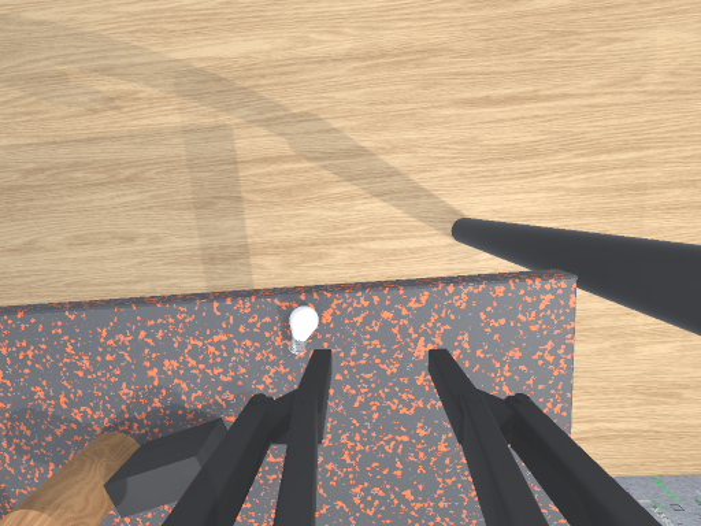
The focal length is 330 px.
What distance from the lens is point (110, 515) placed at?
30.4 centimetres

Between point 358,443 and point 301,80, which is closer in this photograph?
point 358,443

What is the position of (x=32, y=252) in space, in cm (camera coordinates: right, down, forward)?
(-120.5, -3.9, 124.7)

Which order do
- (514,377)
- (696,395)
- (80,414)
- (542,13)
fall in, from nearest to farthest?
1. (514,377)
2. (80,414)
3. (542,13)
4. (696,395)

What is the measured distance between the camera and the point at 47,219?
4.011ft

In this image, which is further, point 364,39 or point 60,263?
point 60,263

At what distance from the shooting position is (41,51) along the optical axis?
1.122 meters

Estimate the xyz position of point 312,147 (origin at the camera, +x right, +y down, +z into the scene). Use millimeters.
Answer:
(-130, -399, 1136)

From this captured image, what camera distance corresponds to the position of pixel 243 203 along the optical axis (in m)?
1.180

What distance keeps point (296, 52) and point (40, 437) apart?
1167 millimetres

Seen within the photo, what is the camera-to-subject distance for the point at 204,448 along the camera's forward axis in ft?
0.819

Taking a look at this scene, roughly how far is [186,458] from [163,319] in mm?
105

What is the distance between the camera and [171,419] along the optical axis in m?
0.284

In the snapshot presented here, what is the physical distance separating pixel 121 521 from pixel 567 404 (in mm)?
409

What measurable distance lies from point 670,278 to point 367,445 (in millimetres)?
340

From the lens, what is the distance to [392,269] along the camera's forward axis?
3.926ft

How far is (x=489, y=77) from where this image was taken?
107.4cm
